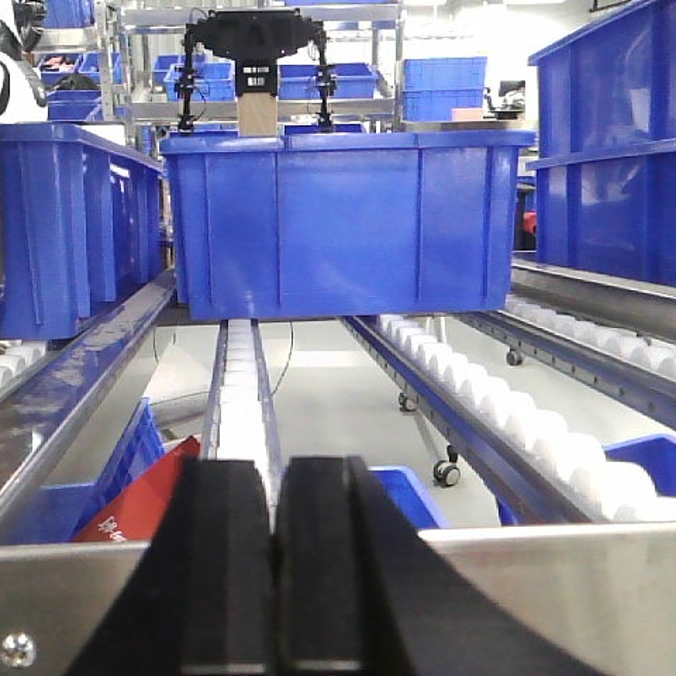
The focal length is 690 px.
In the real world, the longest dimension of the blue bin seen at (342, 220) is about thirteen inches.
The blue bin seen at (342, 220) is roughly seven inches across.
The blue bin seen at (342, 220) sits twenty-six inches from the camera.
